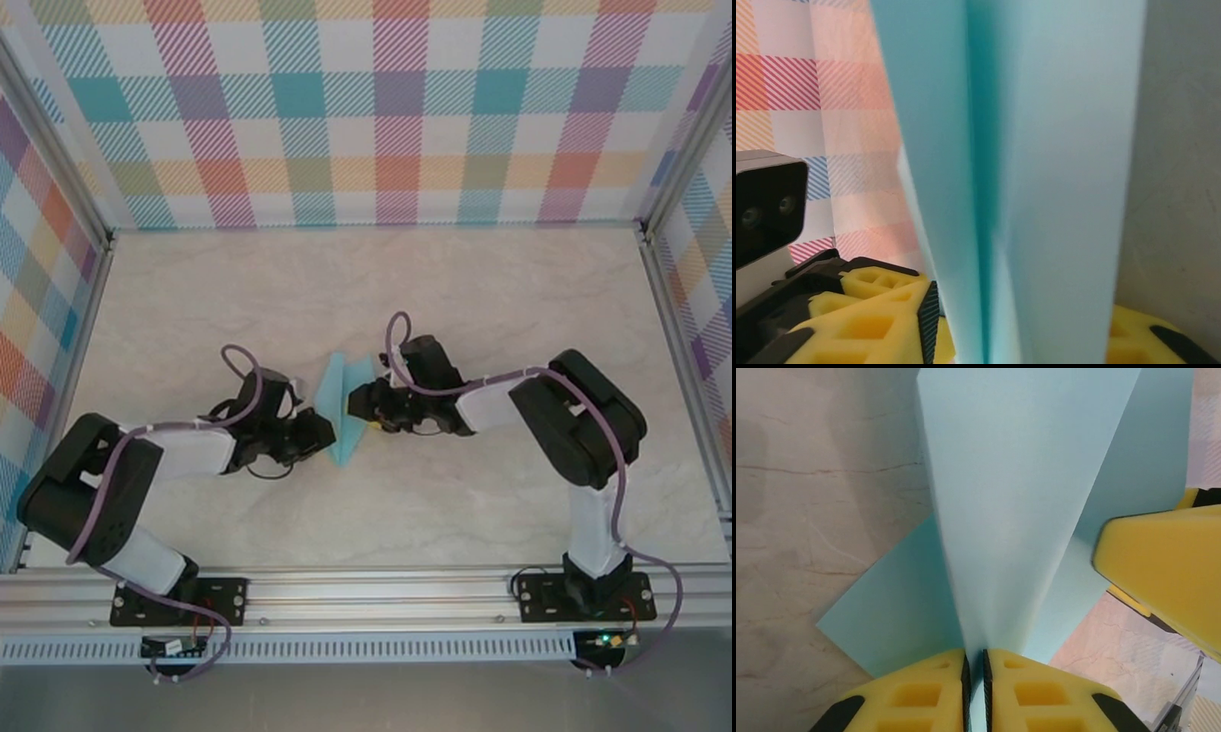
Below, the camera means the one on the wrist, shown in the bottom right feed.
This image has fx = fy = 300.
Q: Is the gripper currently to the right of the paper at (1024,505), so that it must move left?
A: no
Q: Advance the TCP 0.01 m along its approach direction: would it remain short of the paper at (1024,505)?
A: yes
